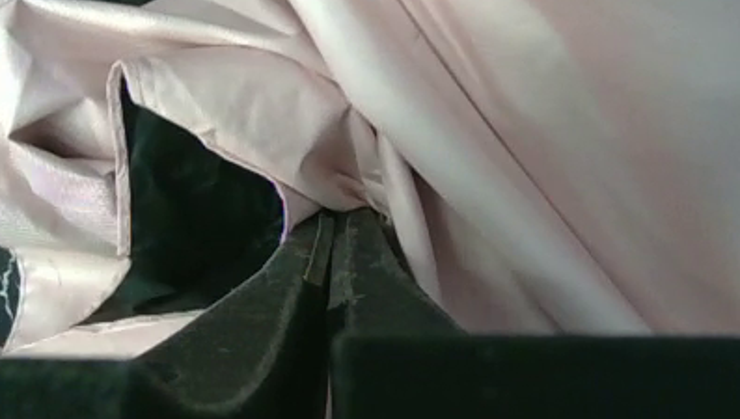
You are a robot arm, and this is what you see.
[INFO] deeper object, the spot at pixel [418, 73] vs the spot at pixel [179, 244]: The spot at pixel [179, 244]
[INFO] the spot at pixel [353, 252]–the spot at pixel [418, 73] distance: 0.028 metres
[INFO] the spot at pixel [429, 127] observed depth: 0.120 metres
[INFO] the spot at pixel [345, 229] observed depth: 0.129 metres
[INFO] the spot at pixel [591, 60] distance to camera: 0.118 metres
